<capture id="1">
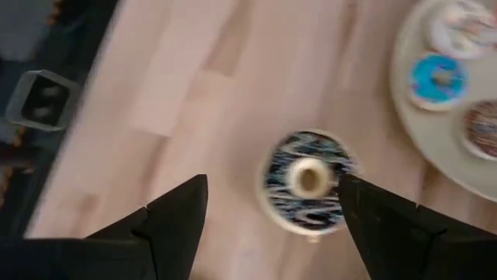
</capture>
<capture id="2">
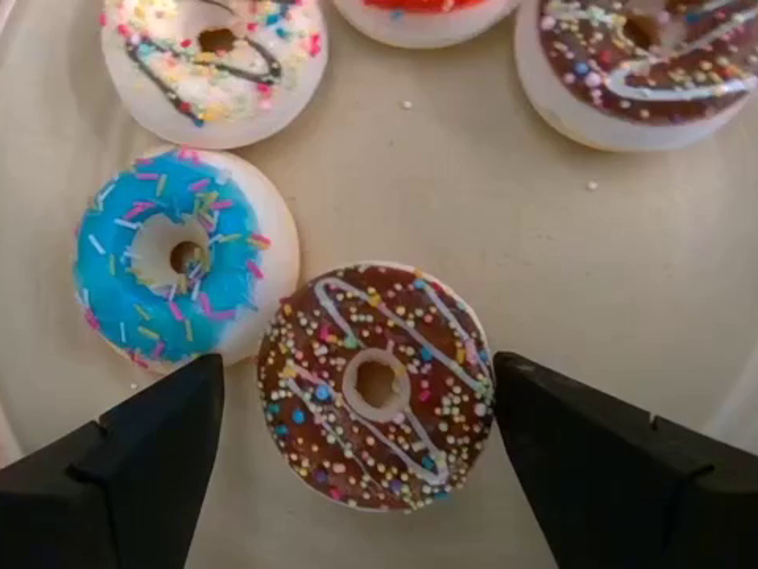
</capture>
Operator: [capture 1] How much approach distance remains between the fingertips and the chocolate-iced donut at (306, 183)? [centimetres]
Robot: 7 cm.
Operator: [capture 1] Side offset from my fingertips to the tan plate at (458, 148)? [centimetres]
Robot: Right: 16 cm.
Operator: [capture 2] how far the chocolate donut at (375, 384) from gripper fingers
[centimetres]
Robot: 1 cm.
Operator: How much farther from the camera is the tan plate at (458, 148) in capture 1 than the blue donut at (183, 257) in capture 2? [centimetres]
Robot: 10 cm.
